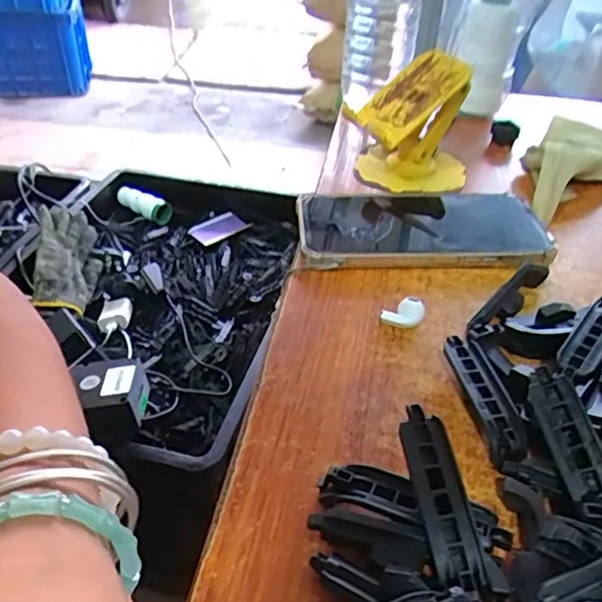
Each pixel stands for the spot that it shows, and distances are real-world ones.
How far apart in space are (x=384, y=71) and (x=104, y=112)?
1.83 m

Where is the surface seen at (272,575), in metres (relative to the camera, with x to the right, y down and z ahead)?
(-0.011, 0.105, 0.224)

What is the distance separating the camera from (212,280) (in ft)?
3.04

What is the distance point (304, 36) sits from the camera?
2.17m

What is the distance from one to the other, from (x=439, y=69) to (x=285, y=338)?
10.47 inches

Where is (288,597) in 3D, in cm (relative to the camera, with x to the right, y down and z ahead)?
(-0.5, 11.0, 21.7)

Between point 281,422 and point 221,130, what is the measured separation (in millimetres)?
1855

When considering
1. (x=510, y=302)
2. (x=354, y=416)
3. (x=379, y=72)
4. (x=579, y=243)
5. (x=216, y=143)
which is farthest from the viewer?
(x=216, y=143)

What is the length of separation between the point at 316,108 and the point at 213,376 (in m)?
1.54

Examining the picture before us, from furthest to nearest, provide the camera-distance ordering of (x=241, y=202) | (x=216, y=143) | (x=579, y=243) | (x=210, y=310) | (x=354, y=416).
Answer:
(x=216, y=143) > (x=241, y=202) > (x=210, y=310) > (x=579, y=243) > (x=354, y=416)

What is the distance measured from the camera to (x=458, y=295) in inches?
14.41

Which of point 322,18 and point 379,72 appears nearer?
point 379,72

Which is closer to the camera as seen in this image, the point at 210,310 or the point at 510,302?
the point at 510,302

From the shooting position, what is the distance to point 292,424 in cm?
28.1

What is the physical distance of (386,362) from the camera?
1.042 feet

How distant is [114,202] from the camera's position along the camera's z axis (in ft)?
3.49

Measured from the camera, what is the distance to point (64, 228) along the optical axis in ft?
2.95

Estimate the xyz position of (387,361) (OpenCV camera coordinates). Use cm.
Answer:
(4.7, 3.3, 31.8)

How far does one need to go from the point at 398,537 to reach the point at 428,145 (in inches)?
12.80

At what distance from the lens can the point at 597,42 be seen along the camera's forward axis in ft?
2.67

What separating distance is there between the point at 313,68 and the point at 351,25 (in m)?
1.56

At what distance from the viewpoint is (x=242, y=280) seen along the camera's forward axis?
917mm

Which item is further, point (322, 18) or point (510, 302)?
point (322, 18)
